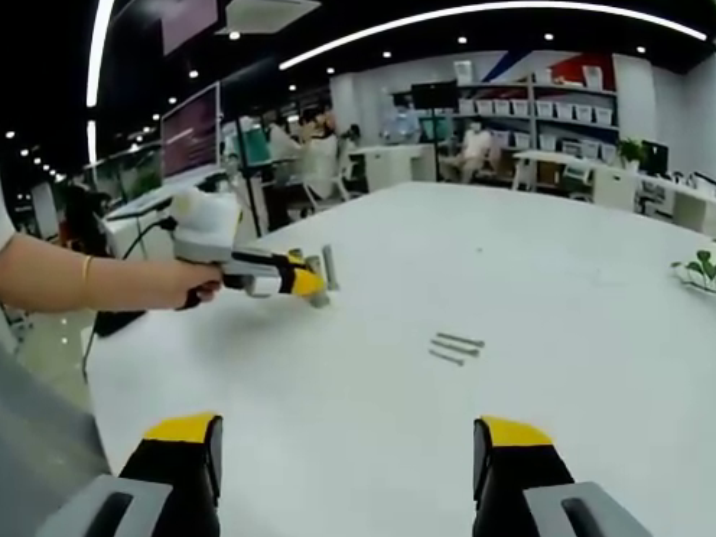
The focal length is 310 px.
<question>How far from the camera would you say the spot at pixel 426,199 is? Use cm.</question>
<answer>about 87.9 cm</answer>
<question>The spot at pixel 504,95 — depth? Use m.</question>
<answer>about 4.136 m</answer>
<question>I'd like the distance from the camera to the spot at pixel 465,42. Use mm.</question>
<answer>about 4126 mm</answer>
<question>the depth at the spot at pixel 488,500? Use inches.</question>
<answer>about 3.6 in</answer>
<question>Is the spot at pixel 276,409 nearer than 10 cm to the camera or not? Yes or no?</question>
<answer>no</answer>
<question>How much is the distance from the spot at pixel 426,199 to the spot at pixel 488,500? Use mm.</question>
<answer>about 855 mm</answer>
